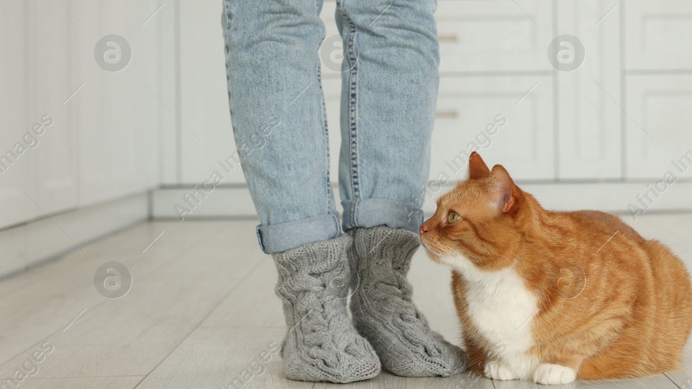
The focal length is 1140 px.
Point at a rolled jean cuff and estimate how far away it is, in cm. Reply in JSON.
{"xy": [298, 233], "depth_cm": 166.1}
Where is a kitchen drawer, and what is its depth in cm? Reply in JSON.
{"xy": [476, 123], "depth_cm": 342.1}
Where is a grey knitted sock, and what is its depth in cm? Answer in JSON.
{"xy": [395, 307], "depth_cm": 171.8}
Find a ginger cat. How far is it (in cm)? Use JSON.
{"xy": [555, 286], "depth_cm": 162.2}
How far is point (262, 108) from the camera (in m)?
1.64
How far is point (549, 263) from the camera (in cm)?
162.0
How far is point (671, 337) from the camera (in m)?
1.70
